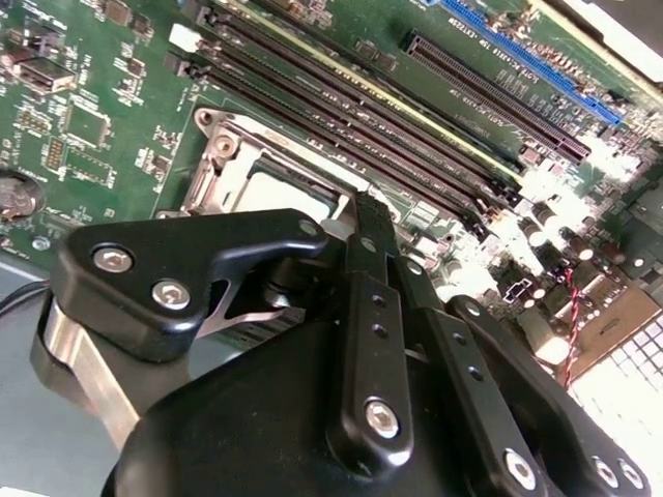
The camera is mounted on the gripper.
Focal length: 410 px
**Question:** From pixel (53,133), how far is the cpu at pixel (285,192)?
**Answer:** That's roughly 4.2 inches.

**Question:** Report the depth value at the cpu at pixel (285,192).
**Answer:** Roughly 7.1 inches from the viewpoint.

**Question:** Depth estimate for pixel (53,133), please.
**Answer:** Maybe 7.1 inches.

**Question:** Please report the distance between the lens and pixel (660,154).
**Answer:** Its depth is about 7.0 inches.

